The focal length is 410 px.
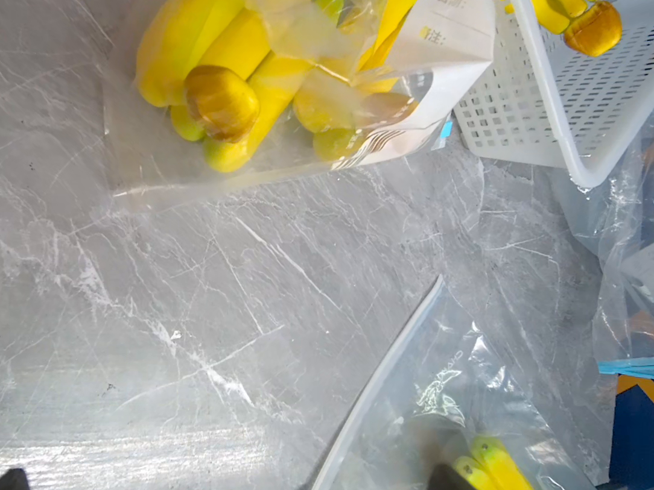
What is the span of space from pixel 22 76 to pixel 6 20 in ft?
0.096

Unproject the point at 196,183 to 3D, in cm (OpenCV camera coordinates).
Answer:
(-9.3, -4.1, 27.5)

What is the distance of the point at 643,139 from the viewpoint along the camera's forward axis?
0.543 metres

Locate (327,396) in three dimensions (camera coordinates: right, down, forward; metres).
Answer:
(-0.003, 0.123, 0.356)

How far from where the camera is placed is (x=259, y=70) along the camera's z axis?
214 millimetres

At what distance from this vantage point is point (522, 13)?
12.68 inches

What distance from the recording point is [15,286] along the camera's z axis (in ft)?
0.660

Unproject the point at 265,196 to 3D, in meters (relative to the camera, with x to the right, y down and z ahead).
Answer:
(-0.050, -0.035, 0.312)

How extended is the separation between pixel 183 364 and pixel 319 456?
0.509ft

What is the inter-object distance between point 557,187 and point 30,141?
23.26 inches

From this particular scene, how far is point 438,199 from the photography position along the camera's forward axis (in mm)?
445

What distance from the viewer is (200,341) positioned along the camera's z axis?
0.278 metres

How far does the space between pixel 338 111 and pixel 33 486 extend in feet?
0.888

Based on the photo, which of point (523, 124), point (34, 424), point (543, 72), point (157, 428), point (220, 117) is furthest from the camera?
point (523, 124)

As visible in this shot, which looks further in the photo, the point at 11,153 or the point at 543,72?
the point at 543,72

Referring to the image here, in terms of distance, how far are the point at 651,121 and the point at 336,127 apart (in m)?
0.450

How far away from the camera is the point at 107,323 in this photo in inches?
9.26

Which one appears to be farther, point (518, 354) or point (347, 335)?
point (518, 354)

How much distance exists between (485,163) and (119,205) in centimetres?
39.5

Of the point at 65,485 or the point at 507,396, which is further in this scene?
the point at 507,396

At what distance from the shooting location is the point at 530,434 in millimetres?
564

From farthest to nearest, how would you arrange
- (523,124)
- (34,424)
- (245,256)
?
(523,124) → (245,256) → (34,424)

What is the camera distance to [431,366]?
442 millimetres
